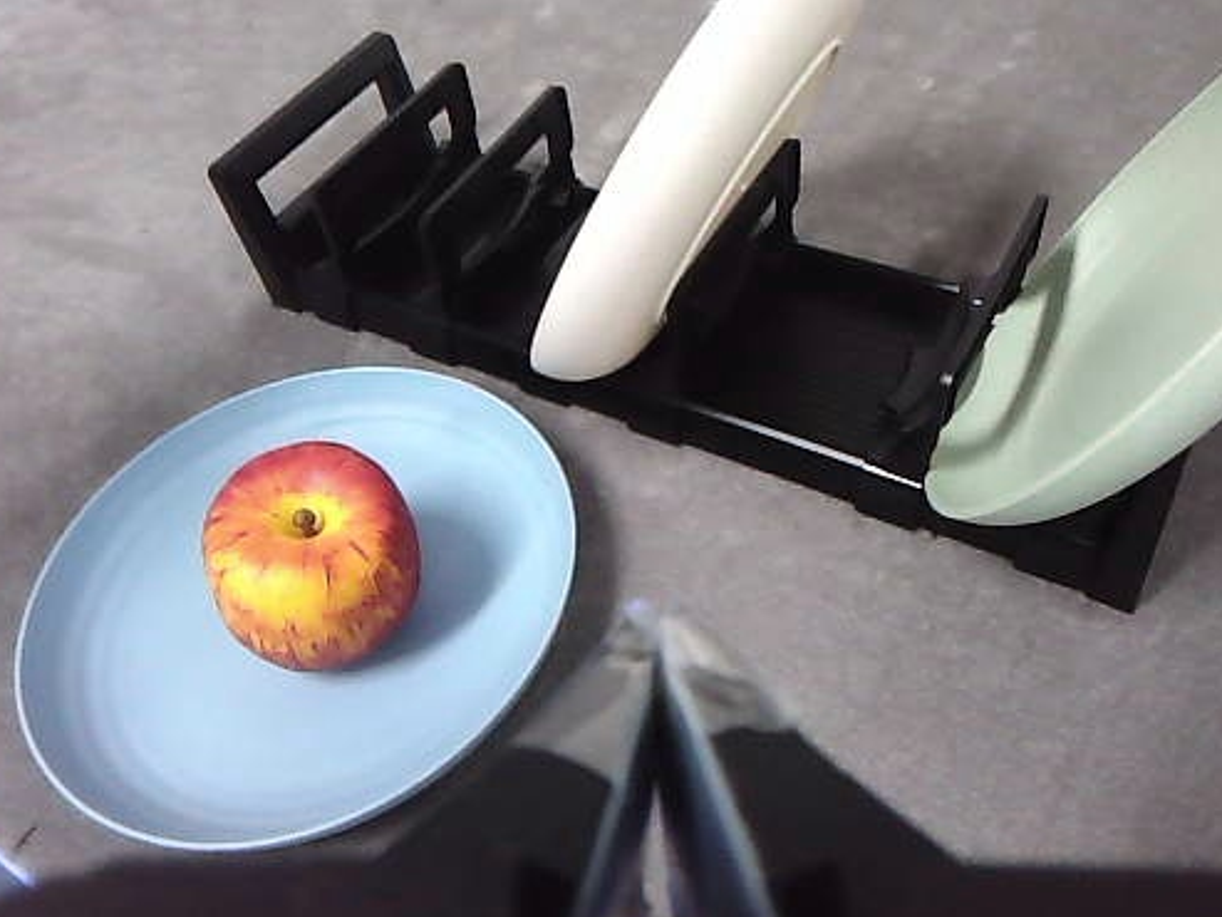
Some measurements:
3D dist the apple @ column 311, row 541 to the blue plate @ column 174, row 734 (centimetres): 8.9
